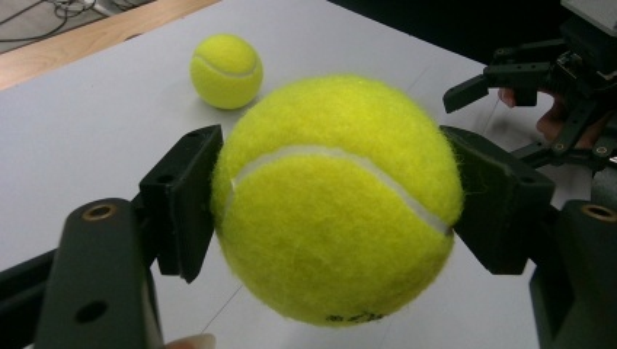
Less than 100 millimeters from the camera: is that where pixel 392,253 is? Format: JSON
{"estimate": true}
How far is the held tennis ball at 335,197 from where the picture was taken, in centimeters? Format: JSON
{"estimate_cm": 7.3}
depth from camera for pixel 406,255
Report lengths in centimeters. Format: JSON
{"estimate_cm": 7.6}
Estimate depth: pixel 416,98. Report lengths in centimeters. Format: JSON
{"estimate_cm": 36.2}
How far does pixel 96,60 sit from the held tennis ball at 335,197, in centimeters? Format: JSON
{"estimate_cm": 38.1}
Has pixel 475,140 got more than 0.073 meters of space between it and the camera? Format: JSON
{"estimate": true}
